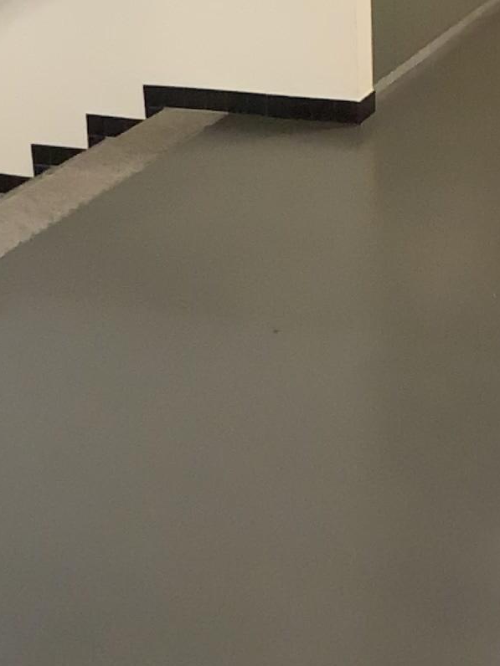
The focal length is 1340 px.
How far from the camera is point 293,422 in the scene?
306 cm

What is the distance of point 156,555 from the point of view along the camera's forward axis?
262 centimetres

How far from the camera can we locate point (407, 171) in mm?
4599

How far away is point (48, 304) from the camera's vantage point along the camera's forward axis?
3.72m

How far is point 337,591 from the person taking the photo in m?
2.50

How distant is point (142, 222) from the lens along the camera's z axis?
4292mm

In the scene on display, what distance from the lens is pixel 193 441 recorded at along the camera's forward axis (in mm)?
3000

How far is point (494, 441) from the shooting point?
294 centimetres

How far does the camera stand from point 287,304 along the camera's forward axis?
12.0 feet
